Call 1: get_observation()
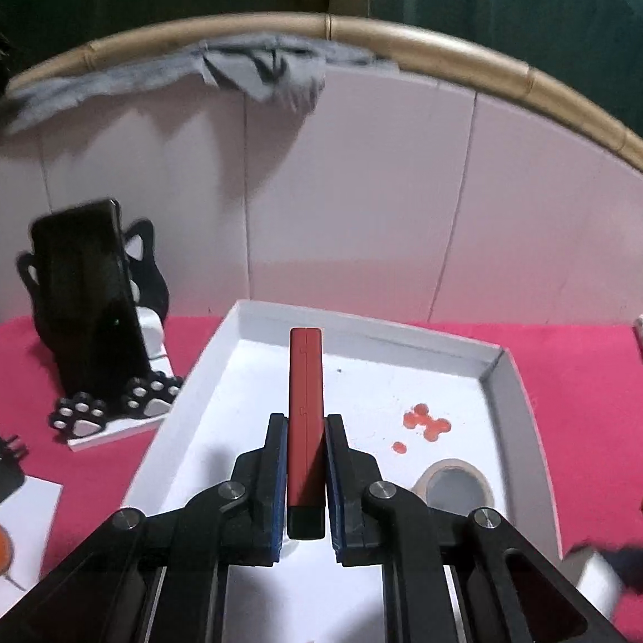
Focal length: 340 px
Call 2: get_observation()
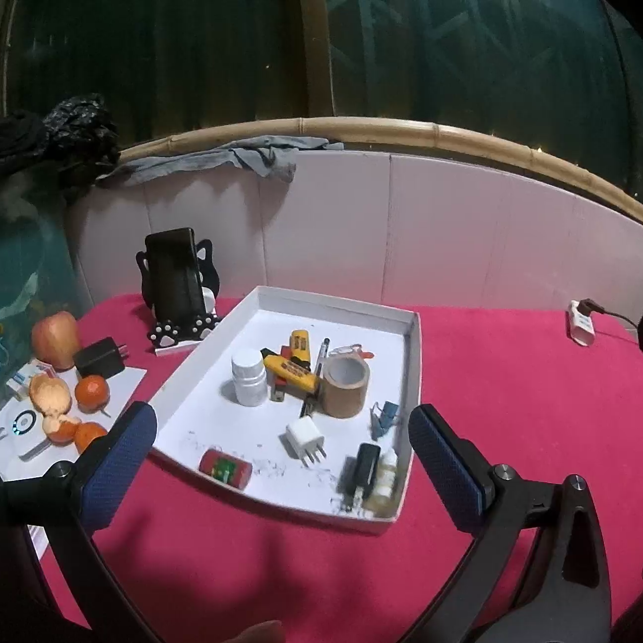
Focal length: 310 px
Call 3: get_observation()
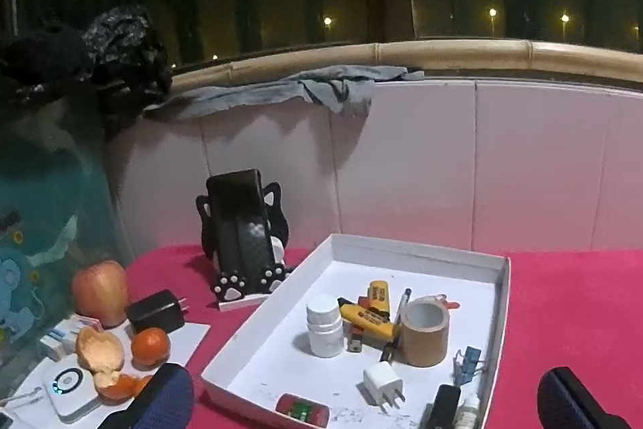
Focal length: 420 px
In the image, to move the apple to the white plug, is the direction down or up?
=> Down
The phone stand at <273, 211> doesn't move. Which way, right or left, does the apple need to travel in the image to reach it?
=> Right
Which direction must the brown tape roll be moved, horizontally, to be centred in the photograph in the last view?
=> Left
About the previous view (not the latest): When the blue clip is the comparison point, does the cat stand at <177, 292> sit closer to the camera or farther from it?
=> Farther
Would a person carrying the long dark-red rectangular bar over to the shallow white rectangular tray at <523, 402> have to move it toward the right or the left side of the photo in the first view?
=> Right
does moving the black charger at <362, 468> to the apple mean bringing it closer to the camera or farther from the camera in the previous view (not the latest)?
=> Farther
